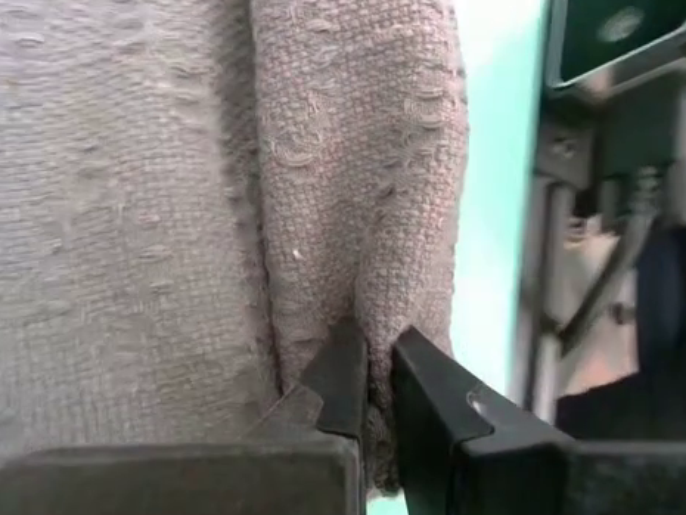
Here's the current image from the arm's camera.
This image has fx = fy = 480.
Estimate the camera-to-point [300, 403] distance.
approx. 68 millimeters
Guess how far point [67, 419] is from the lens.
approx. 103 millimeters
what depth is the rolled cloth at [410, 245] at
approx. 100 millimeters
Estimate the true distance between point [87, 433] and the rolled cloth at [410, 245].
approx. 83 millimeters
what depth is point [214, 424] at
approx. 112 millimeters
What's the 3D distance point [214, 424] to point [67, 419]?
approx. 32 millimeters
